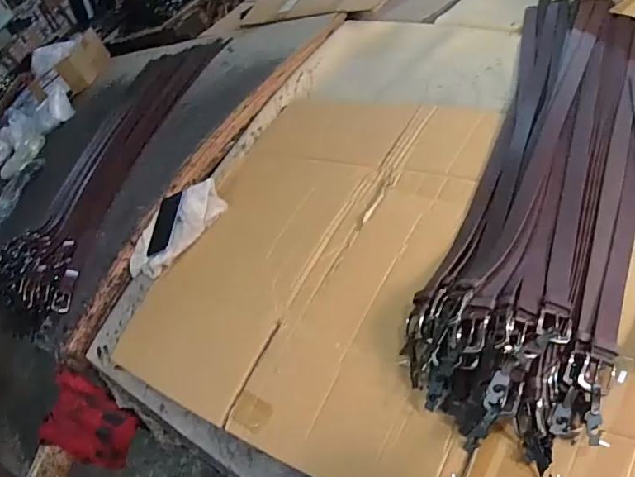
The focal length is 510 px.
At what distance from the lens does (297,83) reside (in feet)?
4.337

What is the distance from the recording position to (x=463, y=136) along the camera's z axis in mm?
977

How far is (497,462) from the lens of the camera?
1.833 ft

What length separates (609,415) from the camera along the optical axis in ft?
1.743

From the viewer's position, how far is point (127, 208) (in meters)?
1.296

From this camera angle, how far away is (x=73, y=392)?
1112mm

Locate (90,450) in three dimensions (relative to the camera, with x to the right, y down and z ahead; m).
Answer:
(-0.620, 0.478, 1.137)

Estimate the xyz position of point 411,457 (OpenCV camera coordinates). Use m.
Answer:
(0.117, 0.290, 0.624)

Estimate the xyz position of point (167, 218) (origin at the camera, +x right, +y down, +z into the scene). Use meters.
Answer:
(-0.346, -0.056, 1.131)

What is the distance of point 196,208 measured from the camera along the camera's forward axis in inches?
42.89

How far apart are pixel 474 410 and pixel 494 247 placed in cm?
25.0

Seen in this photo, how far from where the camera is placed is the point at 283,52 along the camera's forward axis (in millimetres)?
1371

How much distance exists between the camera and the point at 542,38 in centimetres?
107.1

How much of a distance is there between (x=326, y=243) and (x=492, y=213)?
0.304 metres
